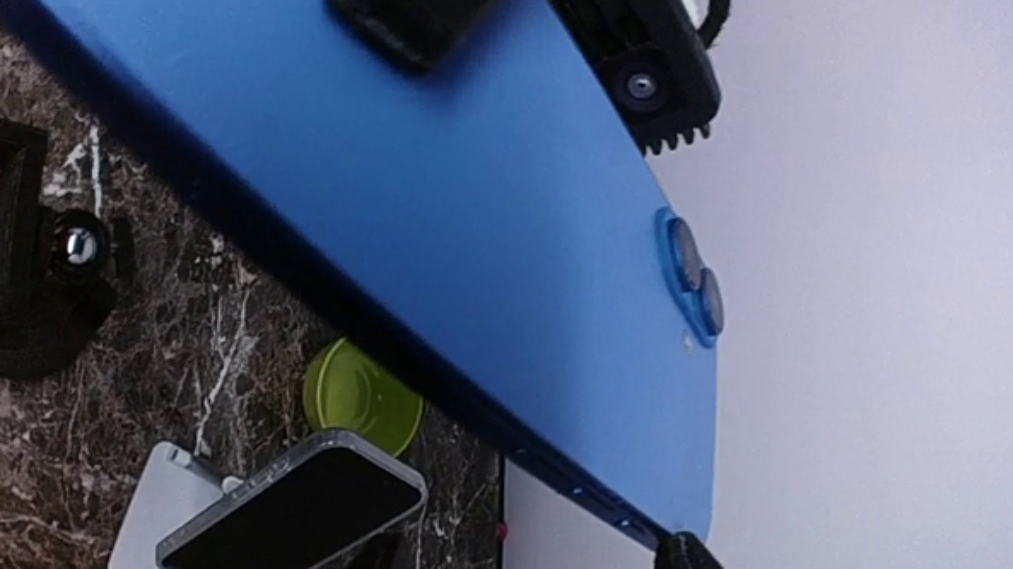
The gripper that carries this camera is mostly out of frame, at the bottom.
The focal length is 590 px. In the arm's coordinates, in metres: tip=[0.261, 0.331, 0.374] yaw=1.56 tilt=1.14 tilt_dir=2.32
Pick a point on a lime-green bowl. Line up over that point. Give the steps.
Lime-green bowl: pixel (351, 392)
Where the gripper would land: (57, 414)
Gap right in the image ≈ 0.248 m
Gap up in the image ≈ 0.032 m
Image right, in the arm's axes = (cos(yaw), sin(yaw)) = (cos(1.56), sin(1.56)) = (0.011, 1.000)
Image up, in the arm's axes = (-sin(yaw), cos(yaw)) = (-1.000, 0.011)
Move = gap right × image right + gap up × image up = 0.248 × (0.011, 1.000) + 0.032 × (-1.000, 0.011) = (-0.029, 0.248) m
Target = tip + move = (0.261, 0.331) + (-0.029, 0.248) = (0.232, 0.579) m
Distance to move = √((-0.029)² + 0.248²) = 0.250 m
Lined up before the move (within 0.02 m)? 0.250 ≥ 0.02, so no
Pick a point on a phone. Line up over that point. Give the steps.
Phone: pixel (335, 492)
Where the gripper would land: (57, 414)
Gap right in the image ≈ 0.089 m
Gap up in the image ≈ -0.018 m
Image right, in the arm's axes = (cos(yaw), sin(yaw)) = (cos(1.56), sin(1.56)) = (0.011, 1.000)
Image up, in the arm's axes = (-sin(yaw), cos(yaw)) = (-1.000, 0.011)
Move = gap right × image right + gap up × image up = 0.089 × (0.011, 1.000) + (-0.018) × (-1.000, 0.011) = (0.019, 0.089) m
Target = tip + move = (0.261, 0.331) + (0.019, 0.089) = (0.280, 0.420) m
Distance to move = √(0.019² + 0.089²) = 0.091 m
Lined up before the move (within 0.02 m)? 0.091 ≥ 0.02, so no
